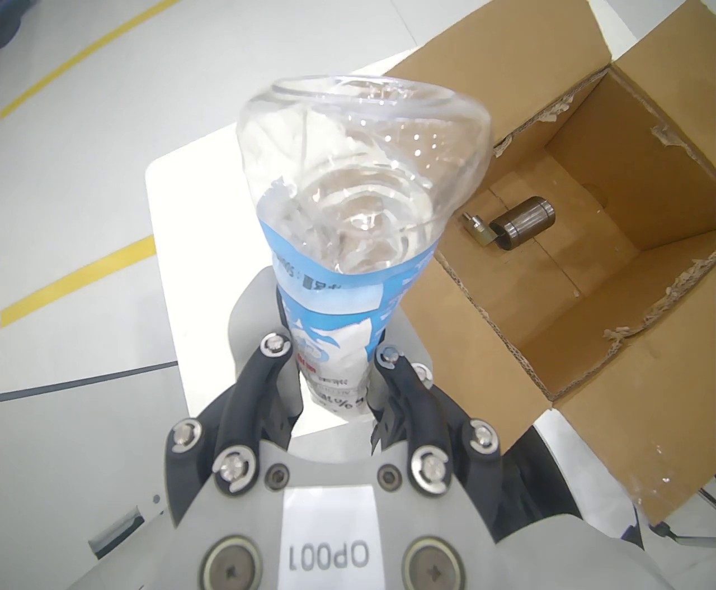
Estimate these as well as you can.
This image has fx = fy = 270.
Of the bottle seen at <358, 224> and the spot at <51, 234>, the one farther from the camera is the spot at <51, 234>.
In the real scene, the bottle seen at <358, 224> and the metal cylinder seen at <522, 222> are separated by 15.2 inches, point to point.
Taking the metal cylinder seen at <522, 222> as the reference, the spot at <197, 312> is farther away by 4.9 inches.
